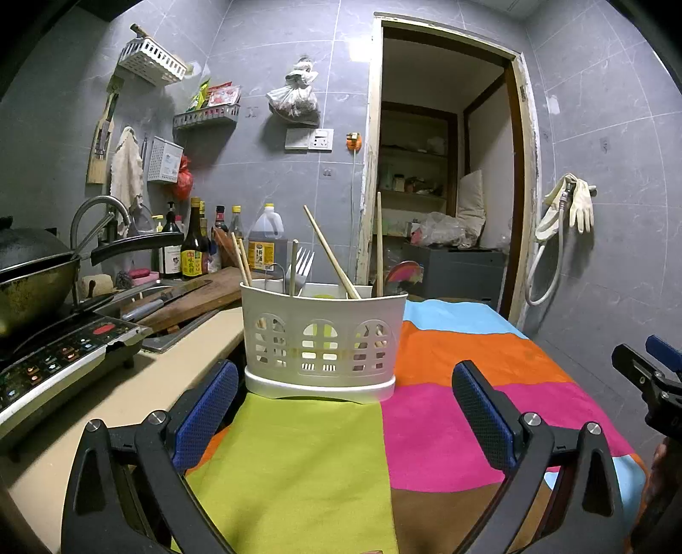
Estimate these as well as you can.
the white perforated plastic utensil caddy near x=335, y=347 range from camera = 26.4 centimetres
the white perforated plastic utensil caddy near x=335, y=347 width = 17.2 centimetres
